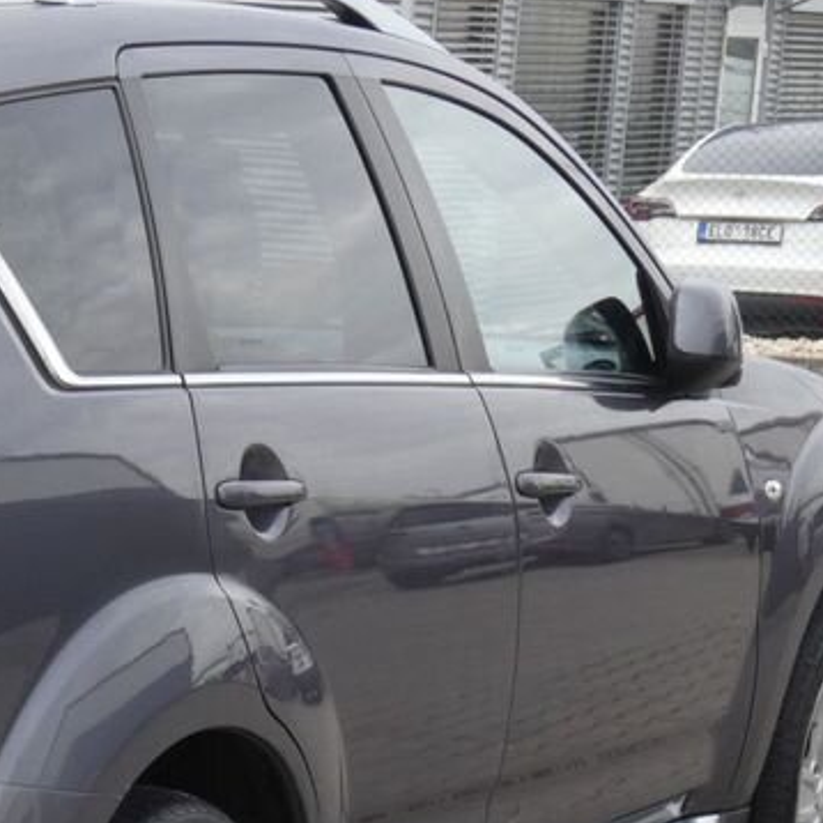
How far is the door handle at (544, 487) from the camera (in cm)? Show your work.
Endpoints: (515, 485), (581, 489)
True size ≈ 9.3 cm
Apparent size = √((581 − 515)² + (489 − 485)²) = 66 px
Focal length ≈ 4280 px
Depth = focal length × true size ÷ apparent size = 4280 × 9.3 ÷ 66 = 603.1 cm
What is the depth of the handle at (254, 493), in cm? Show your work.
Endpoints: (214, 495), (306, 495)
True size ≈ 11.1 cm
Apparent size = 306 − 214 = 92 px
Depth = focal length × true size ÷ apparent size = 4280 × 11.1 ÷ 92 = 516.4 cm
